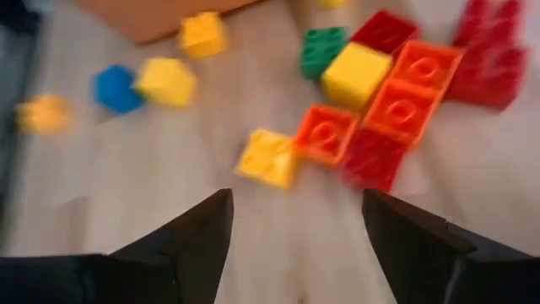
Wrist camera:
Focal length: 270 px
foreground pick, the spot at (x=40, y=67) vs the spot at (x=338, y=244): The spot at (x=338, y=244)
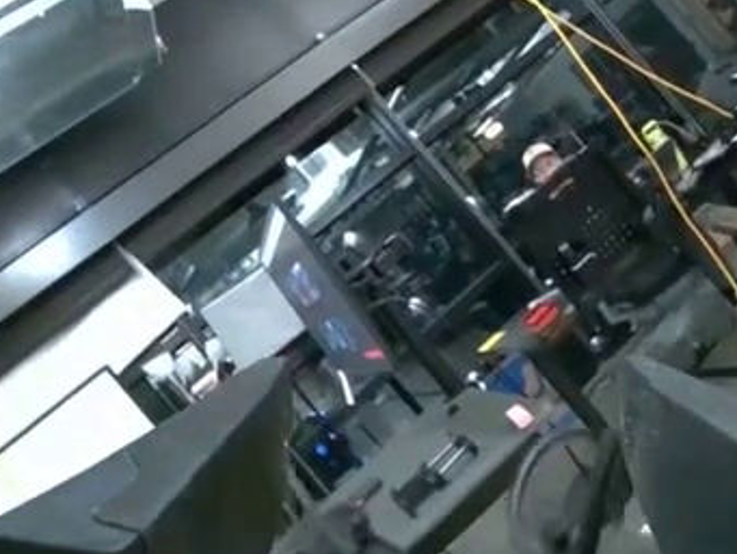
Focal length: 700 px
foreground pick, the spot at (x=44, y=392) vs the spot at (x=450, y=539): The spot at (x=450, y=539)
